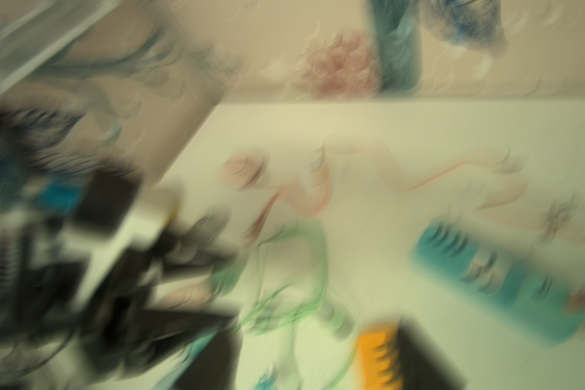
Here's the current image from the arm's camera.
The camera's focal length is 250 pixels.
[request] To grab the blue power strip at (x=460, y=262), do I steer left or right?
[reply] right
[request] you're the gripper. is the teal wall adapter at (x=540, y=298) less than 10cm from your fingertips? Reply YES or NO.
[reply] NO
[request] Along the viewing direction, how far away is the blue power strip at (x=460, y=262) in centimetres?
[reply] 30.2cm
